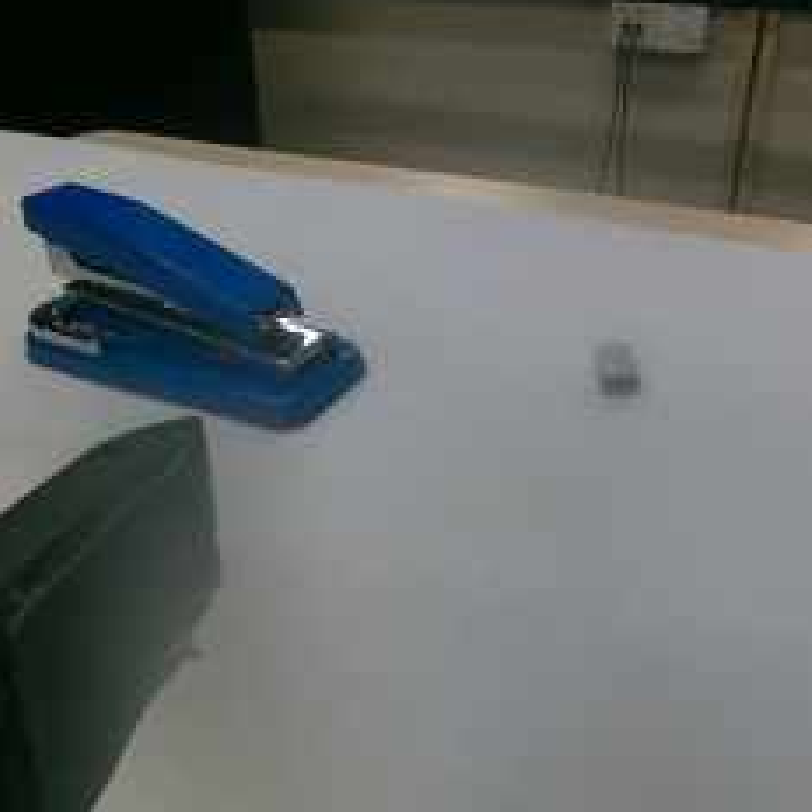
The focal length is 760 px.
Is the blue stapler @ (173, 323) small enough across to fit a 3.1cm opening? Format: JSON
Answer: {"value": false}
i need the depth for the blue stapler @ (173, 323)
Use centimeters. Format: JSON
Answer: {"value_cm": 27.4}
